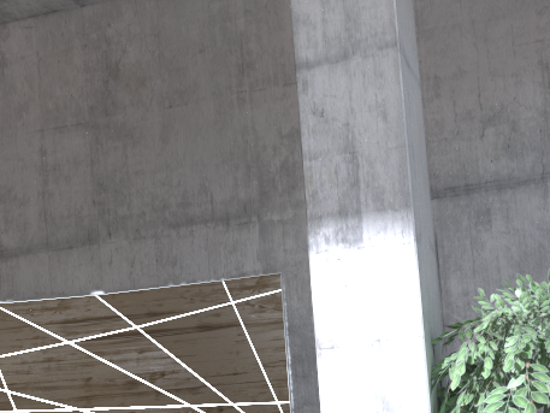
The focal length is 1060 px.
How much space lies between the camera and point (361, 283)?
154 inches

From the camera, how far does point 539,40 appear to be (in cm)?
739

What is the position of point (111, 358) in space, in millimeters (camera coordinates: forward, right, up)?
(7762, -1221, -1126)

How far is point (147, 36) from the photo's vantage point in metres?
8.27

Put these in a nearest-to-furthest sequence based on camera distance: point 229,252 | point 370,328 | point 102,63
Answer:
point 370,328, point 229,252, point 102,63

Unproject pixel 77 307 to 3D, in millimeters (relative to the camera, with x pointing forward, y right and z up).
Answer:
(7910, -1493, -762)

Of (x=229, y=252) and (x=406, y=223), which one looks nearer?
(x=406, y=223)

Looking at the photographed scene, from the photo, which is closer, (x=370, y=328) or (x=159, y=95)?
(x=370, y=328)

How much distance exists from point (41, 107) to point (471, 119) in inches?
132

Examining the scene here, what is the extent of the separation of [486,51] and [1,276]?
4.01 m

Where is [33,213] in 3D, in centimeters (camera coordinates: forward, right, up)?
(828, -190, -6)

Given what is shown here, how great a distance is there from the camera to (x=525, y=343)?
3.64m

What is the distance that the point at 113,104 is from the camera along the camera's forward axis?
8254 millimetres

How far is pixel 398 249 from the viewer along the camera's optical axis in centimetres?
391

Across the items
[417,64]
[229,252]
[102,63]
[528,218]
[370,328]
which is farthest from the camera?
[102,63]

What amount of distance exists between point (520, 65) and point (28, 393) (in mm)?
4231

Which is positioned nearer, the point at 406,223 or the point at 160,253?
the point at 406,223

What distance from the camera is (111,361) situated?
25.4 feet

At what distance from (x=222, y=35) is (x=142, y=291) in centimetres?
200

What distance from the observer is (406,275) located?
3.88 metres

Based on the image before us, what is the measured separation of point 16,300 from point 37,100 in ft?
5.21

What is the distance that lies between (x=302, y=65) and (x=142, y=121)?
4141 millimetres

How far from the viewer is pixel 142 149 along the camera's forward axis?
8107 mm
